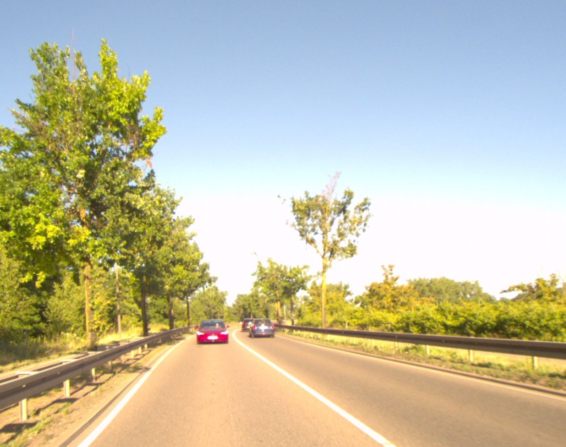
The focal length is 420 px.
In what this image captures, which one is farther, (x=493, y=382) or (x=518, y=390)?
(x=493, y=382)

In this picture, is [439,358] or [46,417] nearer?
[46,417]

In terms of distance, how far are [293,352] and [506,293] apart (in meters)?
12.3

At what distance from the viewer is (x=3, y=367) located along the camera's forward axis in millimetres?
13824

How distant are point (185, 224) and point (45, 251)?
13.4 meters

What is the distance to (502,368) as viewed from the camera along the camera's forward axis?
10.1 meters

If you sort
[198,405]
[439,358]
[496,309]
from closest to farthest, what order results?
[198,405] < [439,358] < [496,309]

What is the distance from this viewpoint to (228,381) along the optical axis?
9.86 meters

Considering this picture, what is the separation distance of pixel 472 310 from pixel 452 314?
0.89 meters

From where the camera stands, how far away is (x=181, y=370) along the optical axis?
40.1ft

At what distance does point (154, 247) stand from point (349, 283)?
45.9 meters

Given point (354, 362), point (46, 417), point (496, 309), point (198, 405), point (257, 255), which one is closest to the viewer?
point (46, 417)

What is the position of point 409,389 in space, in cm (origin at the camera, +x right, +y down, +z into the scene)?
(261, 343, 845)

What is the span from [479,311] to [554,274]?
702 cm

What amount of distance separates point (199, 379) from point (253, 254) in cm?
3948

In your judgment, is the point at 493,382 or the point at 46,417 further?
the point at 493,382

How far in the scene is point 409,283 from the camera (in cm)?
3212

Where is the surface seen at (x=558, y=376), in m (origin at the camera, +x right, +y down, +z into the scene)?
(5.56, 3.13, 8.67)

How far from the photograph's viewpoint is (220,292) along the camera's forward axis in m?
69.8

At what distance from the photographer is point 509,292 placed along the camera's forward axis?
22.7m

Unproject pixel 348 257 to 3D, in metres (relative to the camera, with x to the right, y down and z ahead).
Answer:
(3.71, 2.06, 25.04)

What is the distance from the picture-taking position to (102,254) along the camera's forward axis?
40.2 ft

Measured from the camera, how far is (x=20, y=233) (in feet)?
33.6
